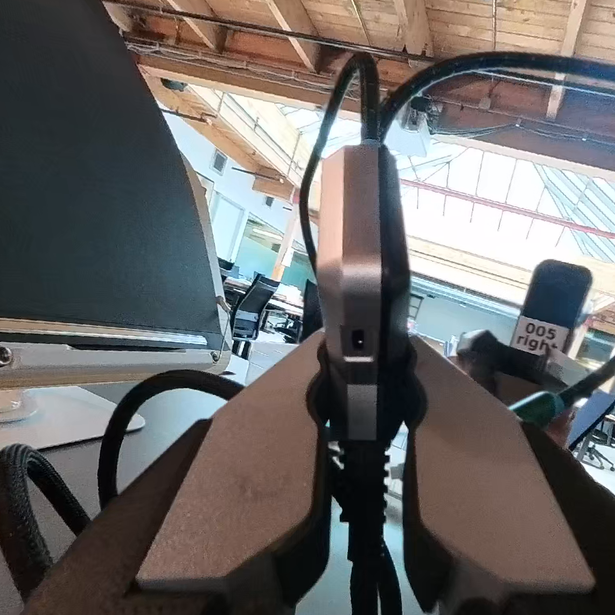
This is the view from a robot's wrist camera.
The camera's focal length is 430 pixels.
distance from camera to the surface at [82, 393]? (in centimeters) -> about 47.1 cm
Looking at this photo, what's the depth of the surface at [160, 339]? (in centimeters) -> about 36.0 cm
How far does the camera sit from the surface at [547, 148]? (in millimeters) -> about 4053 mm
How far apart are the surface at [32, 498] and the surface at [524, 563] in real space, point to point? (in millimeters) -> about 304 mm
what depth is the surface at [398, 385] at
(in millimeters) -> about 108 mm
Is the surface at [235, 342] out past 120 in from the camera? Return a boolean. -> true
